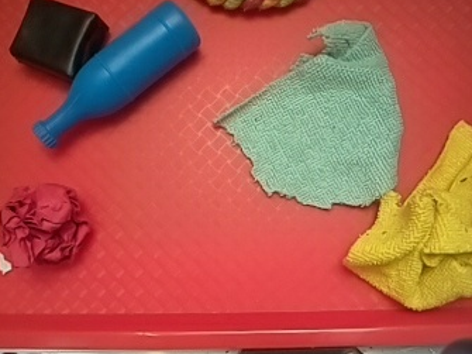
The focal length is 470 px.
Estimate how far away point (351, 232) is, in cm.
27.5
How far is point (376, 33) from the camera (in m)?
0.282
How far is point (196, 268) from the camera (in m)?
0.278
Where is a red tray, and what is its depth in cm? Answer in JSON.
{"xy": [233, 281], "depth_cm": 27.6}
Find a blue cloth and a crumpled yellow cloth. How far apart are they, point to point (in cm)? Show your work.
Blue cloth: pixel (327, 121), depth ≈ 27.1 cm
Crumpled yellow cloth: pixel (436, 224), depth ≈ 24.4 cm
Gap in the image plane ≈ 7.9 cm
Depth gap = 27.1 - 24.4 = 2.7 cm
Straight-line distance = sqrt(gap in the image plane^2 + depth gap^2) = sqrt(7.9^2 + 2.7^2) = 8.3 cm
